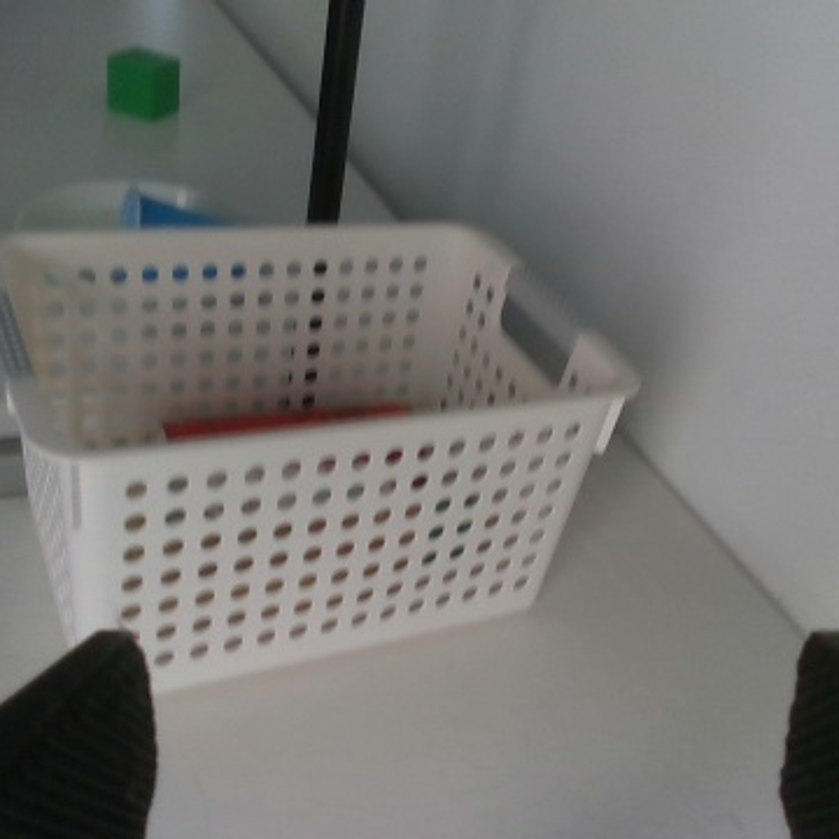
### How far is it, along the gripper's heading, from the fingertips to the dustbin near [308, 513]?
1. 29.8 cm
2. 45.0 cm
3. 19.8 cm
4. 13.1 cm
1

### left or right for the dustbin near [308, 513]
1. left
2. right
1

